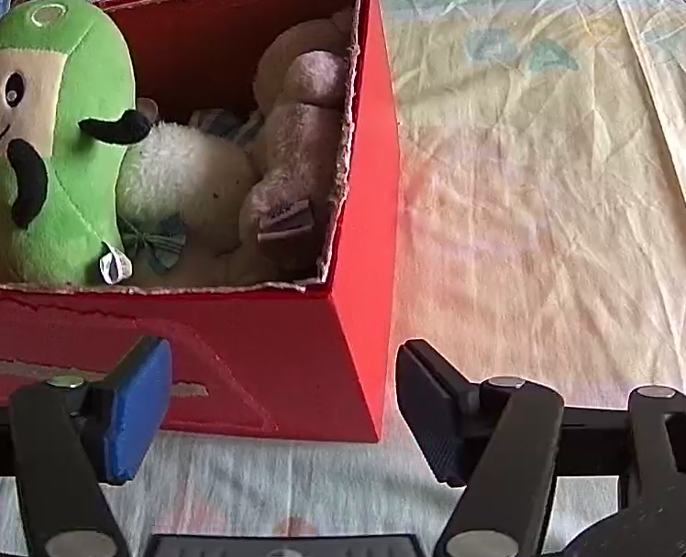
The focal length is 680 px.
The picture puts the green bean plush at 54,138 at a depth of 0.248 m.
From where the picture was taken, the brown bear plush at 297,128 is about 0.267 m away.
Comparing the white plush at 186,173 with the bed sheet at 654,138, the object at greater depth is the bed sheet.
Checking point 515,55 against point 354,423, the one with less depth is point 354,423.
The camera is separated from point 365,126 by 0.279 m.
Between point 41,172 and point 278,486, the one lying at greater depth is point 278,486.
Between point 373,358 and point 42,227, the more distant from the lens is point 373,358.
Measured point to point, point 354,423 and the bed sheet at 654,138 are 0.258 m apart.
